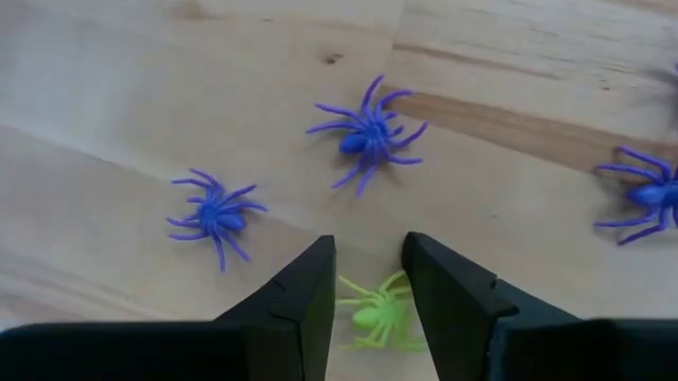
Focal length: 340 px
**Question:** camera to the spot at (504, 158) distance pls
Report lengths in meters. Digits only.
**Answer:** 0.101

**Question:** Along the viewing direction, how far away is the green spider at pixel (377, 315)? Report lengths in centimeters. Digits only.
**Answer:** 11.4

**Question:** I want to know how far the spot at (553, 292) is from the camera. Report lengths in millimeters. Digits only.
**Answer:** 106

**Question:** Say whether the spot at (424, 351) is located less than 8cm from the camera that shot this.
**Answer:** No

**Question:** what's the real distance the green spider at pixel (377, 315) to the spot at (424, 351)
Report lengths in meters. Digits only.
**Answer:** 0.020

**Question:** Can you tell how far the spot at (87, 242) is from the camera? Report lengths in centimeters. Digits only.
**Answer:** 12.4

